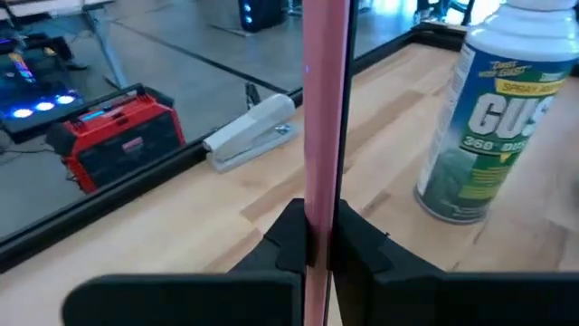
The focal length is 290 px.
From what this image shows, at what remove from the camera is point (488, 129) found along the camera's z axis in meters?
0.207

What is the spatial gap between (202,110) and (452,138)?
212.0cm

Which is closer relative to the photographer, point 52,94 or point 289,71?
point 52,94

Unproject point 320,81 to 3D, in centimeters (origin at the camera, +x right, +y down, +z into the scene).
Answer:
(0.6, -1.9, 6.5)

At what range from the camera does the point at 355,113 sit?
0.427 m

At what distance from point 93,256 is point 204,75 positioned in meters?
2.608

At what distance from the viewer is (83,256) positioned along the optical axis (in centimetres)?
25.9

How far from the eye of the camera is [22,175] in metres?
1.666

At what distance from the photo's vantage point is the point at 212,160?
34.5 cm

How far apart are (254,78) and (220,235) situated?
241.6cm

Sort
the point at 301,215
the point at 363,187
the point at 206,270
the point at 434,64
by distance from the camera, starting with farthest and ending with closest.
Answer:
the point at 434,64 → the point at 363,187 → the point at 206,270 → the point at 301,215

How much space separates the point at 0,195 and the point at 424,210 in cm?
211.0

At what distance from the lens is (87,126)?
1.284m

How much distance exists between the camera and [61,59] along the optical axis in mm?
1974

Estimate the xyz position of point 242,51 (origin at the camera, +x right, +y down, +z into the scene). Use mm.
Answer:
(-521, -1200, 3052)

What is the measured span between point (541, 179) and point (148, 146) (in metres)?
1.538

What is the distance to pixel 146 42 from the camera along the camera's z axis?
3399mm

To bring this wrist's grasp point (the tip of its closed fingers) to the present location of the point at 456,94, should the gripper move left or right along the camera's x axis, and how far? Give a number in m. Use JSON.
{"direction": "right", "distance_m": 0.111}

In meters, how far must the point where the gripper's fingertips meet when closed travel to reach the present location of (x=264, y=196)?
0.202

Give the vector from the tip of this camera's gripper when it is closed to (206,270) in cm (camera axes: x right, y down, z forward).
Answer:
(-8.1, 6.8, 13.5)

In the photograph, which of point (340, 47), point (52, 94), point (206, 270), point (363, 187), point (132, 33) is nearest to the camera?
point (340, 47)

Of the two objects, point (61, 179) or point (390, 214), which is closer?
point (390, 214)

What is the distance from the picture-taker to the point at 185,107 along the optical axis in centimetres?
219.1

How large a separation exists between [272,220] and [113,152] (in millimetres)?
1350

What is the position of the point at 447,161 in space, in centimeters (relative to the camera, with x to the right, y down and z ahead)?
(12.9, -0.4, 24.2)

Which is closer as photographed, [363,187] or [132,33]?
[363,187]

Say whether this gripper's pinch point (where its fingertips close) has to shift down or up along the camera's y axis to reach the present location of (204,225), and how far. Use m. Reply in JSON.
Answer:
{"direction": "down", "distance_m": 0.038}
